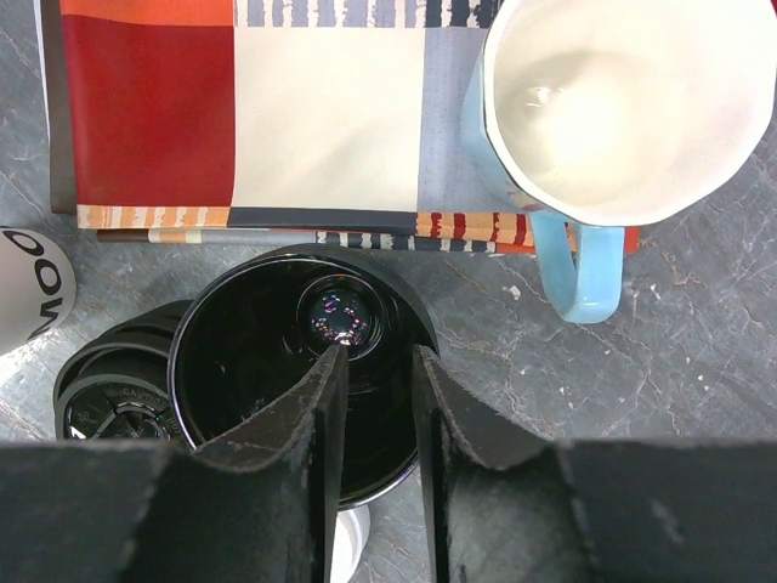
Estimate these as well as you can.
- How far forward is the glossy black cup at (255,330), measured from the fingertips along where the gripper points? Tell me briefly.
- Around 1.9 in to go.
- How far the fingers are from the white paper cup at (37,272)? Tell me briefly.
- Approximately 7.9 in.
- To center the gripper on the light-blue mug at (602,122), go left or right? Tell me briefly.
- right
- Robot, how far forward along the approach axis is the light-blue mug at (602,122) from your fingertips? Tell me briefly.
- Approx. 4.7 in.
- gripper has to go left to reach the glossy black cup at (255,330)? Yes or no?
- Yes
